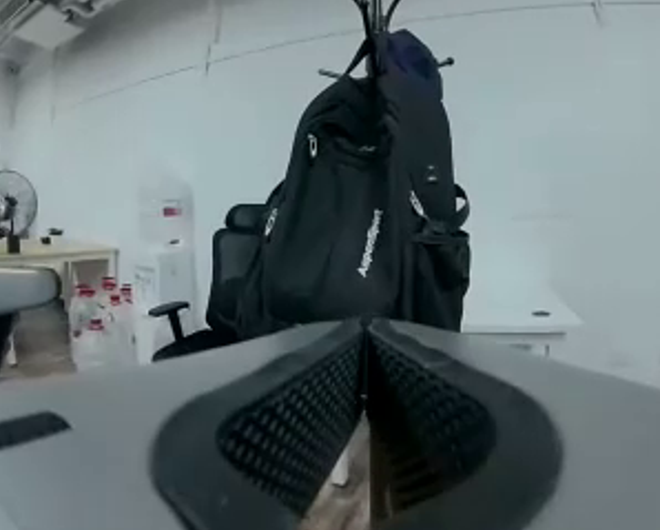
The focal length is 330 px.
less depth (the spot at (78, 271) vs the backpack at (368, 202))	the backpack at (368, 202)
depth diff the spot at (63, 111) - the spot at (149, 89)	0.69 metres
farther object (the spot at (426, 258) | the spot at (519, 134))	the spot at (519, 134)
estimated depth of the spot at (601, 216)	1.25 metres
the spot at (125, 227) depth (from camera)	2.54 metres
straight-line distance the spot at (125, 227) to the backpack at (368, 202)	2.66 metres
spatial distance the spot at (78, 271) to the spot at (149, 89)	1.65 metres
